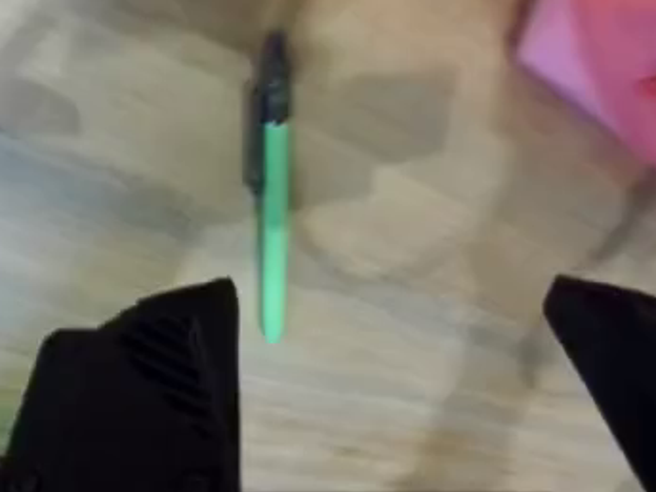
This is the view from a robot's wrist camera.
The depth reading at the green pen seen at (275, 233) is 29.0 centimetres.
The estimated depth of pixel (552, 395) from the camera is 46.9 centimetres.
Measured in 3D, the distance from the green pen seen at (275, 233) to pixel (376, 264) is 6.4 centimetres.
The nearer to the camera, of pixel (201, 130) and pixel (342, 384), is pixel (201, 130).
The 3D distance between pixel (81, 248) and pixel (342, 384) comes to 17.0 centimetres.
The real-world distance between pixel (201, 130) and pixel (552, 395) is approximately 31.8 centimetres.
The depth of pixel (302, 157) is 28.2 centimetres.
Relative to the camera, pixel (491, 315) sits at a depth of 39.4 centimetres.
